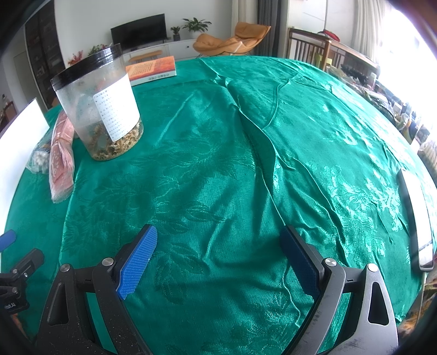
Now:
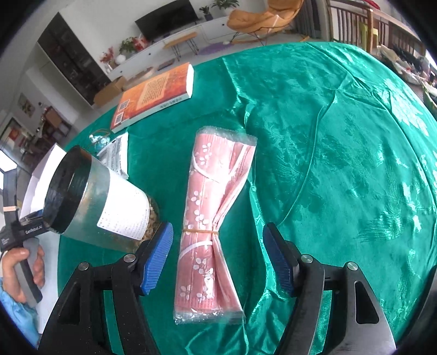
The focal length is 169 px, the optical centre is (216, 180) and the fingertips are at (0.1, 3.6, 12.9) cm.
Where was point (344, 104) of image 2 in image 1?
[295, 85]
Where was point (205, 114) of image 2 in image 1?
[192, 80]
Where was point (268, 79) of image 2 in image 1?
[238, 71]
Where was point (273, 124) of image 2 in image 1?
[247, 87]
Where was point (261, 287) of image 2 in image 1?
[271, 159]
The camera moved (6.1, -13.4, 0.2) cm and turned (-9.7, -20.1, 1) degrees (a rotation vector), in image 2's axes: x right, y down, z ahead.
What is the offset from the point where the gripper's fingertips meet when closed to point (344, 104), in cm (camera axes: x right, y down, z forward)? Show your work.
Same point in image 1: (295, 85)
Lens distortion: too large to triangulate
Estimated depth ~ 17.2 cm
Right of the camera ~ 18.6 cm
Down from the camera ~ -10.9 cm
Offset = (right, down, depth) - fingertips = (18.6, -10.9, 17.2) - (0.1, 3.6, 12.9) = (18.5, -14.5, 4.3) cm
Would the fingertips close on that exact spot? no
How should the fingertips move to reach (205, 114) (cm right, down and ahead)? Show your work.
Same point in image 1: (192, 80)
Lens distortion: too large to triangulate
Estimated depth ~ 24.6 cm
Right of the camera ~ -1.7 cm
Down from the camera ~ -10.3 cm
Offset = (right, down, depth) - fingertips = (-1.7, -10.3, 24.6) - (0.1, 3.6, 12.9) = (-1.8, -13.9, 11.7) cm
Would the fingertips close on that exact spot? no
